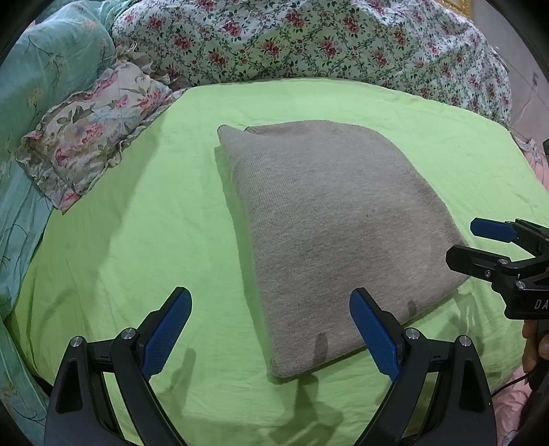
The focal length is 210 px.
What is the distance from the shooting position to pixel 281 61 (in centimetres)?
42.6

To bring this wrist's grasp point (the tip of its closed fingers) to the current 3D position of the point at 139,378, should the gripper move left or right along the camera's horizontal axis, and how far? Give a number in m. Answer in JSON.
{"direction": "left", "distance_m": 0.042}

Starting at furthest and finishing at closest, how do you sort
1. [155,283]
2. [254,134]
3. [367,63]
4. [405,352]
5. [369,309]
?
[367,63] → [254,134] → [155,283] → [369,309] → [405,352]

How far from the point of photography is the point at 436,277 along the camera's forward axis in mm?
161

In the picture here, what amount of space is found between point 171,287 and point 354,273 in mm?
184

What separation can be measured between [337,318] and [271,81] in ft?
1.757

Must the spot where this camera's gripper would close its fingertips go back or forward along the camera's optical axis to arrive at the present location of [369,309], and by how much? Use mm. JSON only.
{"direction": "back", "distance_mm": 41}

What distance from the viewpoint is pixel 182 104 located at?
421 millimetres

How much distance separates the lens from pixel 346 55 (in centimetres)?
39.1

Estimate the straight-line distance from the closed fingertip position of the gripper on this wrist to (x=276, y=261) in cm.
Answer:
3.8

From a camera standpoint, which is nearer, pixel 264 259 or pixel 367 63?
pixel 264 259

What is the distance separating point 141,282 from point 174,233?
7.4 centimetres

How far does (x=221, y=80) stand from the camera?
471 mm

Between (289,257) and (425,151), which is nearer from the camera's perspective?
(289,257)

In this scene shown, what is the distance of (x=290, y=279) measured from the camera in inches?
6.36

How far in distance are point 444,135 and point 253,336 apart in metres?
0.564

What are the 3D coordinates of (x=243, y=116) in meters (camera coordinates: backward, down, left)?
(-0.380, -0.226, 0.057)

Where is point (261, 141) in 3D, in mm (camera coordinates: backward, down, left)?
(-252, -111, 13)

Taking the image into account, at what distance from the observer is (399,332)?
69mm

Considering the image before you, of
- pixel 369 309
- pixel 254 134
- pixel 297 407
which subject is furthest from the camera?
pixel 254 134

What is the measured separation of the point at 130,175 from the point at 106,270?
0.646 feet

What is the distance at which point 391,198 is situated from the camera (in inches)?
7.67

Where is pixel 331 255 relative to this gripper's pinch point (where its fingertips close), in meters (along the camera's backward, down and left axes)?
(-0.037, -0.015, -0.048)

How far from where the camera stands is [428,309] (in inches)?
6.82

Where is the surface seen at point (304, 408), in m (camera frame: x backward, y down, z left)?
(-0.137, 0.155, -0.028)

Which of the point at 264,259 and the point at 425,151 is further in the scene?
the point at 425,151

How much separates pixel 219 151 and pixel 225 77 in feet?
1.043
